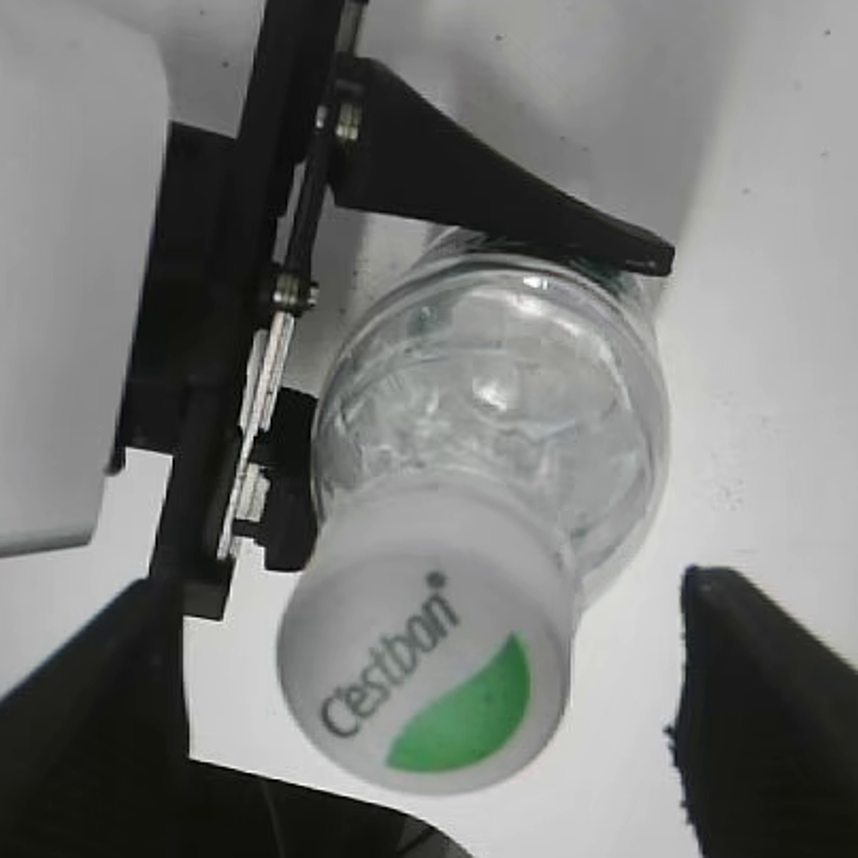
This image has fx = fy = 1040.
Q: Would reaching the bottle located at (x=488, y=450) require the gripper fingertips to move farther than 10 cm in a straight line? (Y/N)
A: N
Q: As seen in the frame, should the bottle located at (x=488, y=450) be carried up or down to reach the white cap located at (x=426, y=631)?
A: down
